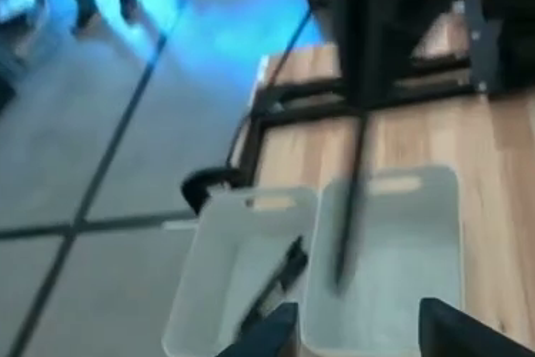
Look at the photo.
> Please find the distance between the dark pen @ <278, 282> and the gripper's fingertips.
416 millimeters
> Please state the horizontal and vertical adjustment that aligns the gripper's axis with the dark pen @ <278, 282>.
52 millimeters to the left, 167 millimeters down
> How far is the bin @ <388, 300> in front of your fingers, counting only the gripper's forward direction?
331 millimeters
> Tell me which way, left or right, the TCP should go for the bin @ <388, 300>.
Right
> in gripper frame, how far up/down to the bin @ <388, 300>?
165 millimeters down
